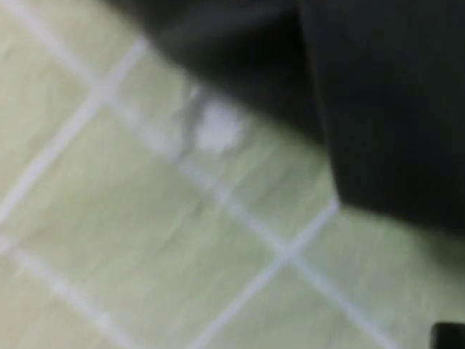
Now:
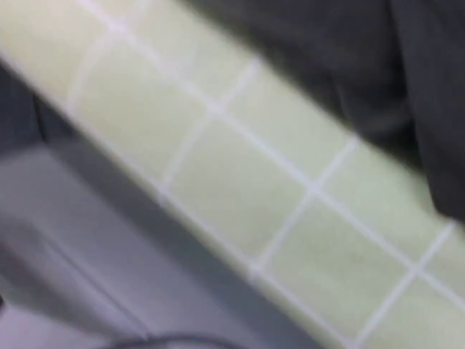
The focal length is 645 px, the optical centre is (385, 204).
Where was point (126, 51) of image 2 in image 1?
out of view
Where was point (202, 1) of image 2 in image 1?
out of view
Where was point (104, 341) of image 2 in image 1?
out of view
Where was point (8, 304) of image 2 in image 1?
out of view
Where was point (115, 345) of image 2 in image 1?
out of view
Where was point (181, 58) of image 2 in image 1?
out of view
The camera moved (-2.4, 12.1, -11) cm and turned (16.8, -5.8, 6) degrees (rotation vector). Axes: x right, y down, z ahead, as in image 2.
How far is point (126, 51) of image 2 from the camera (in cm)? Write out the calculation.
In image 1: out of view, so can't triangulate
Estimated depth ≈ 25.6 cm
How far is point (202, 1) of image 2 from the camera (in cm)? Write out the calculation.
In image 1: out of view, so can't triangulate
Estimated depth ≈ 25.0 cm
